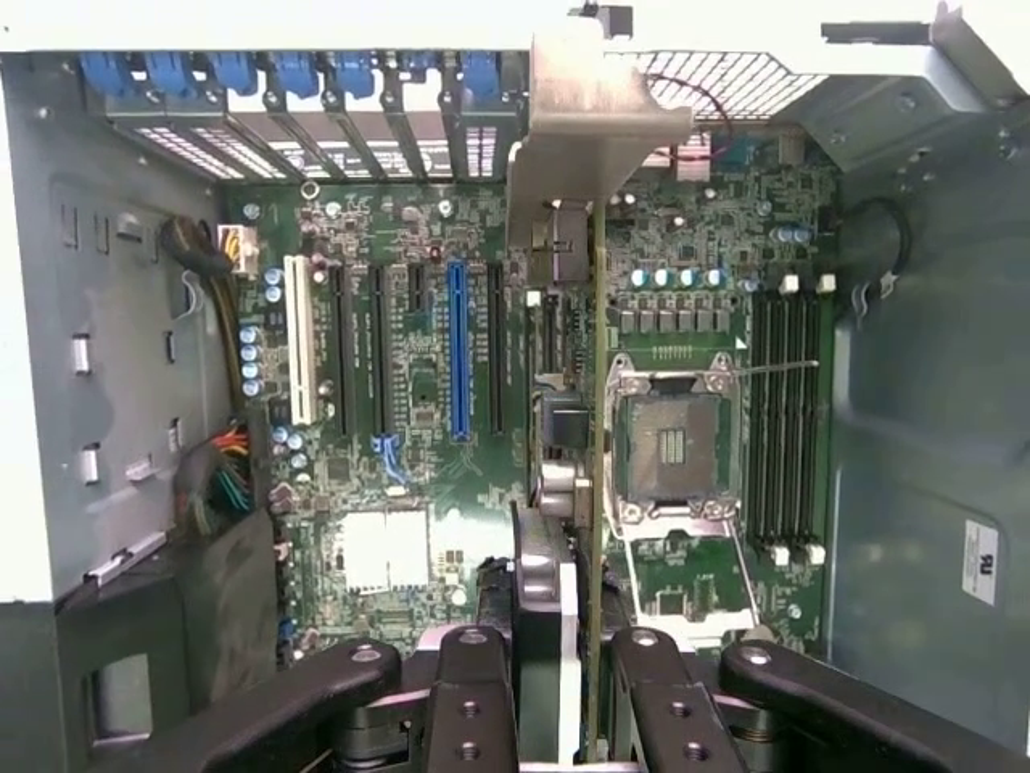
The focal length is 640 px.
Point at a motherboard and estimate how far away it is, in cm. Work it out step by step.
Pixel: (406, 353)
Endpoints: (267, 412), (825, 405)
Size in pixels = √((825 − 267)² + (412 − 405)²) = 558 px
Real size ≈ 30.4 cm
Depth = focal length × real size / size in pixels = 640 × 30.4 / 558 = 34.9 cm
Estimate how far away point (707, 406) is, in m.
0.346
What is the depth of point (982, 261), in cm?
23.7
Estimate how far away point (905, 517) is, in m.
0.291
